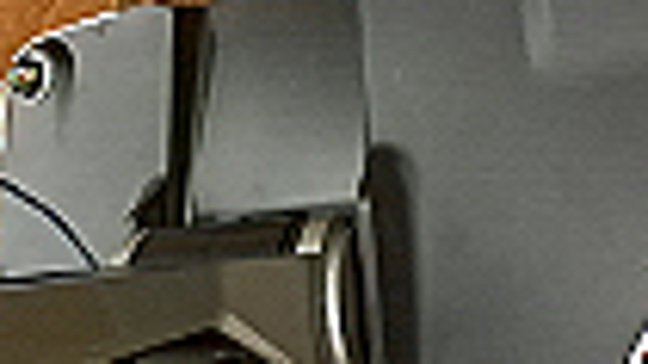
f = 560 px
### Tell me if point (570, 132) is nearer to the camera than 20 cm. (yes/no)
no

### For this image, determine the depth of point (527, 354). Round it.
38 cm

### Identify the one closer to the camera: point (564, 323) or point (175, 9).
point (564, 323)

